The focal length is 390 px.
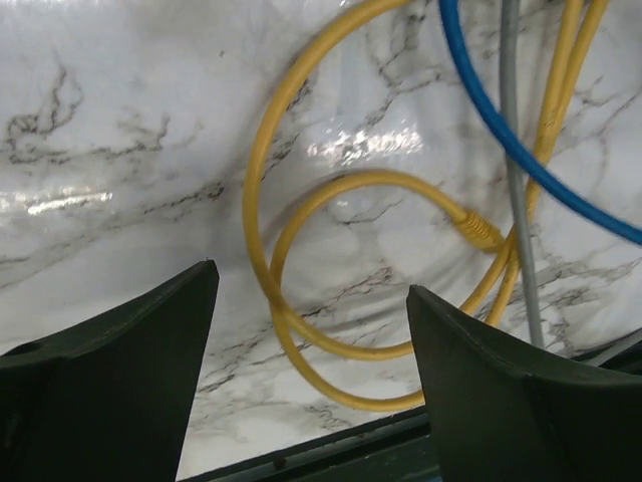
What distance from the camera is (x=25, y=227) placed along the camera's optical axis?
0.139 m

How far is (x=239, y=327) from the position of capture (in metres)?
0.188

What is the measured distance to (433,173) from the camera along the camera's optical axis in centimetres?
18.1

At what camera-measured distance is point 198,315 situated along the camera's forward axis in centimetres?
13.2

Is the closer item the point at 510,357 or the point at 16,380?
the point at 16,380

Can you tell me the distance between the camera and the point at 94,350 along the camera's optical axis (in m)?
0.074

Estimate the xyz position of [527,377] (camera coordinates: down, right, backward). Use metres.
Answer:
(0.022, 0.034, -0.065)

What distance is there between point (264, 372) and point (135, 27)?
0.530ft

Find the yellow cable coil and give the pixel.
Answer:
(263, 262)

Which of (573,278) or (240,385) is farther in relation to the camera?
(573,278)

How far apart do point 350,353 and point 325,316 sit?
0.024 meters

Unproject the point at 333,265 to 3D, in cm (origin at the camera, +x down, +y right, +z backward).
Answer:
(0.9, 0.5, -18.8)

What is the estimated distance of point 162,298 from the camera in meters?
0.107

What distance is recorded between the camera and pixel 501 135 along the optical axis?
0.146 m

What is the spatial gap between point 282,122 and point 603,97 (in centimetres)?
16.0

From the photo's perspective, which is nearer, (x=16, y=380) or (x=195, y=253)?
(x=16, y=380)

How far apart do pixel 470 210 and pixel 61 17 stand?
17.9cm

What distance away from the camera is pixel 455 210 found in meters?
0.190
